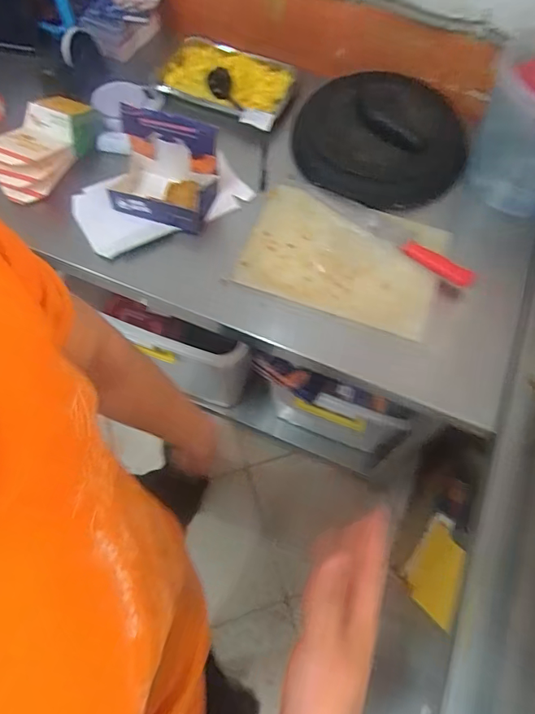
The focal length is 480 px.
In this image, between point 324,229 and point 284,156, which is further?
point 284,156

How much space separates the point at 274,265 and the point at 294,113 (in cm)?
37.0

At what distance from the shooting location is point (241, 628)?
1.355 meters

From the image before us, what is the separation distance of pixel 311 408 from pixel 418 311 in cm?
41.7

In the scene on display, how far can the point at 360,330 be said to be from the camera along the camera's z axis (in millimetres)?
813

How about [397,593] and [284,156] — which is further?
[397,593]

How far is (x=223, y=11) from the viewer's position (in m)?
1.181

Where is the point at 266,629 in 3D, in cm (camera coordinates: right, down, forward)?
(-0.3, 76.4, 135.2)

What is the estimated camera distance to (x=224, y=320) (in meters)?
0.826

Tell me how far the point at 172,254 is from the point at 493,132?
60.4 centimetres

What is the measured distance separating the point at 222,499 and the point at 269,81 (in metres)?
1.161

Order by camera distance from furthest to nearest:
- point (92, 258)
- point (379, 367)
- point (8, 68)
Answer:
point (8, 68), point (92, 258), point (379, 367)

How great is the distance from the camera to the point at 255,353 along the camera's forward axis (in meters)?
1.077

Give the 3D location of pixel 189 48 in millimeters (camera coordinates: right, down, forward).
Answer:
(-181, -711, 1111)

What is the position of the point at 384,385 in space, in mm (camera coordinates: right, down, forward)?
(191, 46, 783)

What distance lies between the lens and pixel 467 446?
1.182 metres

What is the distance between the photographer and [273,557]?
140.1 centimetres

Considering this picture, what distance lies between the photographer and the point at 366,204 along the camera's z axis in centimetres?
96.9

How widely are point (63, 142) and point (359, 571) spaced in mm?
945

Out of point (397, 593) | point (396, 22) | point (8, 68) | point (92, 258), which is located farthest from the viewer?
point (397, 593)

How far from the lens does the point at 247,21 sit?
117.9 cm

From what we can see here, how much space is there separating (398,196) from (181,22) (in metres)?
0.775

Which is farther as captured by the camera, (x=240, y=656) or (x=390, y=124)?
(x=240, y=656)
